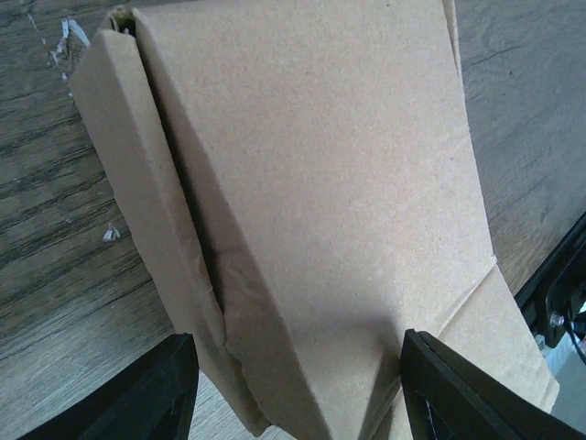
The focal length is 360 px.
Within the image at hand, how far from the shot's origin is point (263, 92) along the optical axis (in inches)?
3.00

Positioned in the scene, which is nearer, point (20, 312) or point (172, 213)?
point (172, 213)

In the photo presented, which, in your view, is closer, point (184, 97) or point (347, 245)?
point (184, 97)

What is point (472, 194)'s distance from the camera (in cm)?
12.8

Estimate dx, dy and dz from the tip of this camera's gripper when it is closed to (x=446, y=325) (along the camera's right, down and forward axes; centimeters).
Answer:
(4.7, -0.2, 2.0)

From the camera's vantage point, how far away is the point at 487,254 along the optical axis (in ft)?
0.443

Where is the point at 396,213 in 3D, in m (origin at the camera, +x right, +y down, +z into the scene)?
(0.028, -0.003, 0.101)

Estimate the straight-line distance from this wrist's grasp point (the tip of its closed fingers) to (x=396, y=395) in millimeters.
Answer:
29

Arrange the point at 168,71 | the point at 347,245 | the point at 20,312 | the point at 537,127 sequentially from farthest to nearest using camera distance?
the point at 537,127, the point at 20,312, the point at 347,245, the point at 168,71

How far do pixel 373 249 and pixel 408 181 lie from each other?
0.082 feet

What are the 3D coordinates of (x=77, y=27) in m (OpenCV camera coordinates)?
(-0.069, -0.062, 0.112)

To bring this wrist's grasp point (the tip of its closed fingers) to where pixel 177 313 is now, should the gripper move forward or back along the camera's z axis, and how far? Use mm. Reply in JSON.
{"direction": "forward", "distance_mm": 24}

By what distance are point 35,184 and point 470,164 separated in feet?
0.473

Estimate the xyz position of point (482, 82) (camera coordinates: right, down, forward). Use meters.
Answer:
(0.127, -0.097, 0.244)

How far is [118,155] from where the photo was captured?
9.4 cm

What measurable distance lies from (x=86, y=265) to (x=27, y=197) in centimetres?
2.7

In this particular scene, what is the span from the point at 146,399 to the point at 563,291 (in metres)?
0.398

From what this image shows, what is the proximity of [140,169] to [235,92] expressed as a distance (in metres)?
0.029

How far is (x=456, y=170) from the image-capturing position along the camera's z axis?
12.1cm

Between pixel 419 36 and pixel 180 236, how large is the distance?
9.1 centimetres

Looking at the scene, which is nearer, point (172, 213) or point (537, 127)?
point (172, 213)

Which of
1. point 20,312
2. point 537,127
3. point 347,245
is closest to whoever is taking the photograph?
point 347,245

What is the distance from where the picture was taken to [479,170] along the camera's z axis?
0.254 meters

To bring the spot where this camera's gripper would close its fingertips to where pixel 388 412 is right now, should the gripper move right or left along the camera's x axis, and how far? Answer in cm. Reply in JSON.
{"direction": "right", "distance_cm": 2.4}

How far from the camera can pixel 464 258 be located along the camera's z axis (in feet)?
0.406

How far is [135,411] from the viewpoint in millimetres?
62

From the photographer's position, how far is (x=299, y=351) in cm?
7.9
